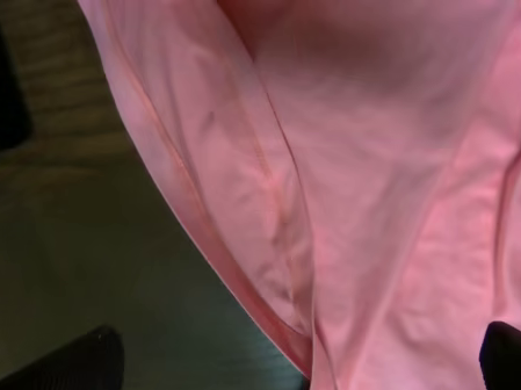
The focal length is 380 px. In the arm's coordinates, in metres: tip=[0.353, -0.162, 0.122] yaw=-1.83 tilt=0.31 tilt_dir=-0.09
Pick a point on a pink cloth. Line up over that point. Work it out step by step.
Pink cloth: pixel (400, 146)
Where the gripper would land: (304, 234)
Error right in the picture ≈ 0.054 m
Error up in the picture ≈ 0.051 m
Picture right, in the arm's axes = (cos(yaw), sin(yaw)) = (cos(-1.83), sin(-1.83)) = (-0.256, -0.967)
Picture up, in the arm's axes = (-sin(yaw), cos(yaw)) = (0.967, -0.256)
Move = error right × picture right + error up × picture up = 0.054 × (-0.256, -0.967) + 0.051 × (0.967, -0.256) = (0.035, -0.065) m
New position = tip + move = (0.353, -0.162) + (0.035, -0.065) = (0.388, -0.227) m
Length of the move = √(0.035² + (-0.065)²) = 0.074 m
Lined up already (within 0.02 m)? 0.074 ≥ 0.02, so no
